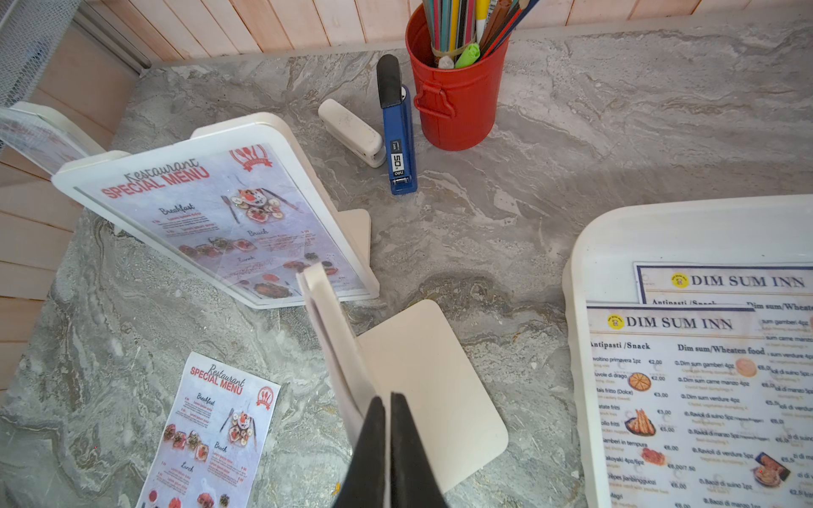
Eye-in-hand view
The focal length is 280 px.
The gripper-frame move from the fingertips to the blue stapler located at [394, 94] is 0.1 cm to the right, 9.2 cm up and 31.7 cm forward.
The red pencil cup lies roughly 27.0 cm from the fingertips.
